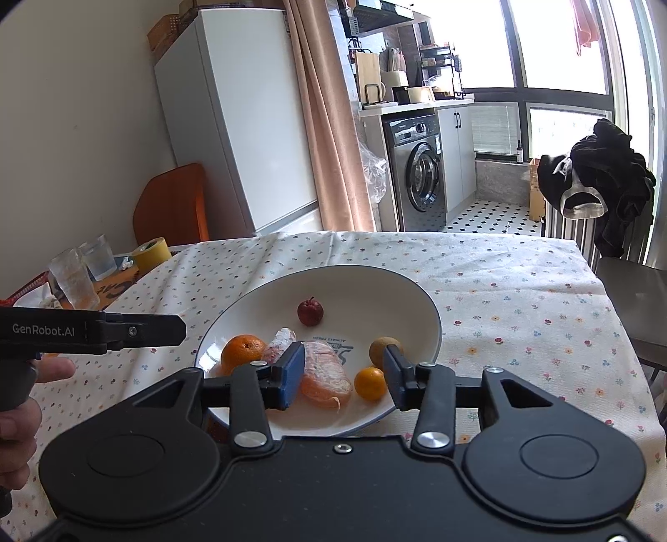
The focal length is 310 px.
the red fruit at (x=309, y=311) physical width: 0.026 m
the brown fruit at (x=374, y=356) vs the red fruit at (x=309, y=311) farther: the red fruit
